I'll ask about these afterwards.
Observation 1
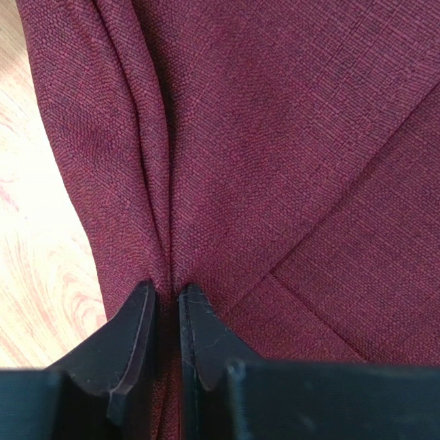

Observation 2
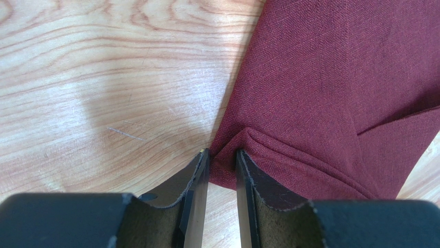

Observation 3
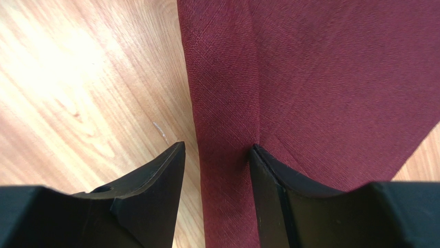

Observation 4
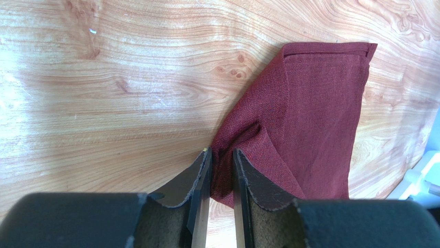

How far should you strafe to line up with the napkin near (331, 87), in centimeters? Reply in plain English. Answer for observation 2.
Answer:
Looks like 8.8 cm to the right.
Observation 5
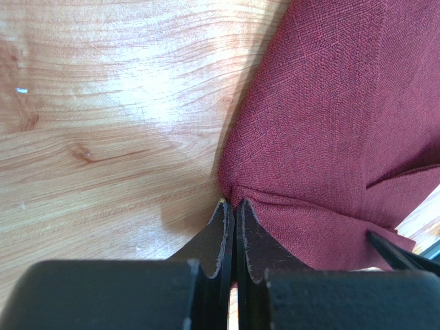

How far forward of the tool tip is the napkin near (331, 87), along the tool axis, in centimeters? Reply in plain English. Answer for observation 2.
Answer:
6.0 cm or so.
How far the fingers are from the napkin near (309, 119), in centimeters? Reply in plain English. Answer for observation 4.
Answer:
My estimate: 10.7 cm.
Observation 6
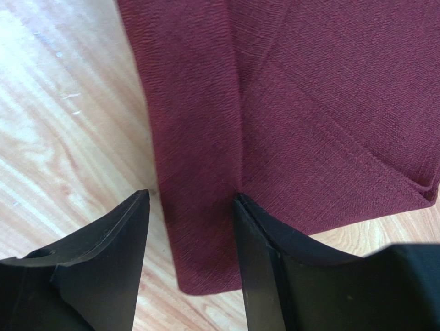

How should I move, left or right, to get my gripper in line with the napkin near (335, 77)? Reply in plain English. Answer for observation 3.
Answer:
The answer is right.
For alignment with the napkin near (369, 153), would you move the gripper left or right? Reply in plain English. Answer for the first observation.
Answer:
That's right.
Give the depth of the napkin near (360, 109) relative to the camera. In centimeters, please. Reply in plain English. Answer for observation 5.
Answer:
17.6 cm from the camera.
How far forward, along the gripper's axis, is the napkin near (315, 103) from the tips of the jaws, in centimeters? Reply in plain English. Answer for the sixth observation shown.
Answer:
4.2 cm.
